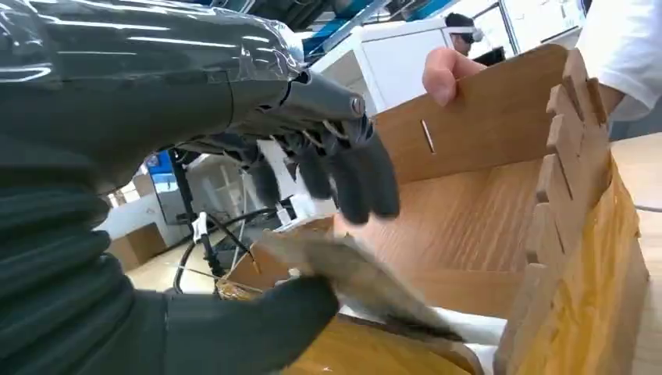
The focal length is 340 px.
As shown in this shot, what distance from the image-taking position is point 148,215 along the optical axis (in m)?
1.387

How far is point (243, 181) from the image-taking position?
111.4 cm

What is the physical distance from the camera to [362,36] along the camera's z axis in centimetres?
41.3

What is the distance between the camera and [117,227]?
131.8 cm

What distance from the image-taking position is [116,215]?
133.3cm

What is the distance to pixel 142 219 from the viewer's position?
1369 mm
